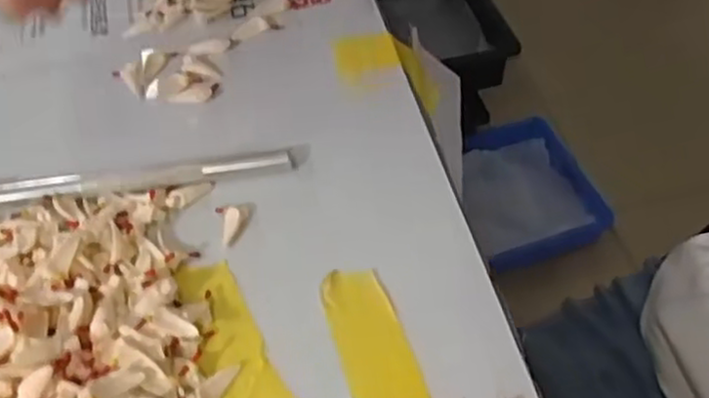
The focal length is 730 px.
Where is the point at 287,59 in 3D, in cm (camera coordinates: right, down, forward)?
(-2.6, -5.5, 28.8)

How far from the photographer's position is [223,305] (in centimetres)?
22.1

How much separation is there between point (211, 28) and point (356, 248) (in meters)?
0.124

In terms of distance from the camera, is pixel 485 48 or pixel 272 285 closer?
pixel 272 285

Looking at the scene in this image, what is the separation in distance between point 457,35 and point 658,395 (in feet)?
2.897

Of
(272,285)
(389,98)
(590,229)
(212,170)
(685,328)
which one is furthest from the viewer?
(590,229)

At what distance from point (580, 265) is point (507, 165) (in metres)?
0.217

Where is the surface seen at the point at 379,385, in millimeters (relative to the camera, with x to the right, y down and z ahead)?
(7, 51, 202)

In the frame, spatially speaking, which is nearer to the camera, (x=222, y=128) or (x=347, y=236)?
(x=347, y=236)

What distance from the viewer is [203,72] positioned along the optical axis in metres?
0.282

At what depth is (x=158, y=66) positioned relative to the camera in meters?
0.284

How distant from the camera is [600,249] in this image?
1.074 m

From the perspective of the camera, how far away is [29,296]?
20.7 centimetres

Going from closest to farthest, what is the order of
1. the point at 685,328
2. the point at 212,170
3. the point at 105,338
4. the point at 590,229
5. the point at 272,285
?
the point at 105,338, the point at 272,285, the point at 212,170, the point at 685,328, the point at 590,229

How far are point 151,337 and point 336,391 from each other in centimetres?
5.3

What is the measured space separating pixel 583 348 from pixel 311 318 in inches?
8.05

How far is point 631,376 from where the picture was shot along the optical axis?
345 millimetres

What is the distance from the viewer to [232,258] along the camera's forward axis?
230 mm

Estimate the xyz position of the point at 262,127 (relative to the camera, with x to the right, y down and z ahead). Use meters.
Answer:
(-0.034, -0.026, 0.266)

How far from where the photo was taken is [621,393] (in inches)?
13.30

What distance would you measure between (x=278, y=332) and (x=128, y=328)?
0.042 m

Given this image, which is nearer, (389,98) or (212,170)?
(212,170)

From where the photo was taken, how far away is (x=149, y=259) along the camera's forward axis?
227 millimetres
